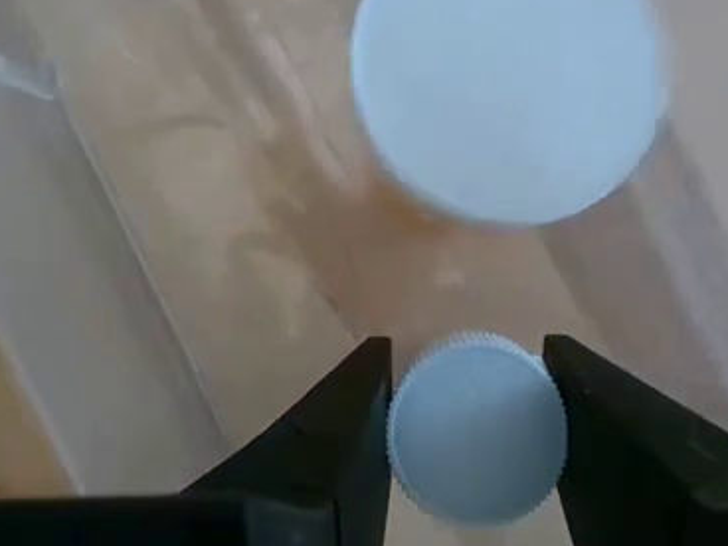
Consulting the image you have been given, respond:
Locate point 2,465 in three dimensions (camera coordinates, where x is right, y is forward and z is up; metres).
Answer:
(-0.089, 0.167, -0.048)

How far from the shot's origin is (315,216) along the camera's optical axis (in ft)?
0.53

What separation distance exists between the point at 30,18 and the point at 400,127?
0.407 feet

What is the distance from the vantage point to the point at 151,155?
164 mm

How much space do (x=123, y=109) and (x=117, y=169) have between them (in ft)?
0.05

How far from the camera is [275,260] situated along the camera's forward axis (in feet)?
0.53

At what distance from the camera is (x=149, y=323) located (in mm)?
165

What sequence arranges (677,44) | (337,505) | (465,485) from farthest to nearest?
1. (677,44)
2. (465,485)
3. (337,505)

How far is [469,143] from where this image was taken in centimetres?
9.0

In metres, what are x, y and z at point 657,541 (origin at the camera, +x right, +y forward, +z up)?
(0.030, 0.063, -0.027)

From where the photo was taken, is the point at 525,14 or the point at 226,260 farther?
the point at 226,260

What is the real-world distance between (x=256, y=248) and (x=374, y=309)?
3.3cm

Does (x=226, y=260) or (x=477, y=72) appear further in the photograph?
(x=226, y=260)

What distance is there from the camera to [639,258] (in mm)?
157

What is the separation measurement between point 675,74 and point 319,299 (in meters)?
0.11

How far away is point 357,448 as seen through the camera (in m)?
0.07

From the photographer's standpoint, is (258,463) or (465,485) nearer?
(258,463)

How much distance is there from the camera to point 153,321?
0.16m

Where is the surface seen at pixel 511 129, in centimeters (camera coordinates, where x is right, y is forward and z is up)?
(2.1, 9.0, 2.0)

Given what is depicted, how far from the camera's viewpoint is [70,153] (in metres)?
0.17

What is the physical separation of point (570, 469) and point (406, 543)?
8.7cm

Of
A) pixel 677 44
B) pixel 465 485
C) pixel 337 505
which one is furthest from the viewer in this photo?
pixel 677 44

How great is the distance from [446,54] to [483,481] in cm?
6.0
